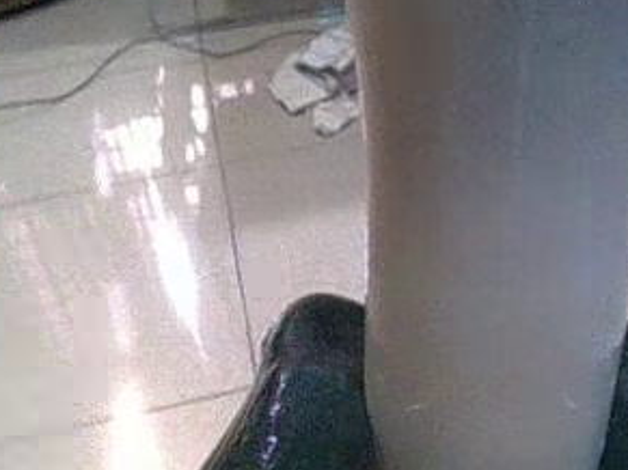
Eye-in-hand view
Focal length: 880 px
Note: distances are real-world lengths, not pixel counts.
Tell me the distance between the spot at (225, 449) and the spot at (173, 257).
About 115.7 centimeters
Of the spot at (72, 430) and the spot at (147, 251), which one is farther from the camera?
The spot at (147, 251)
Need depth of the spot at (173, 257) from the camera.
About 121.0 centimeters
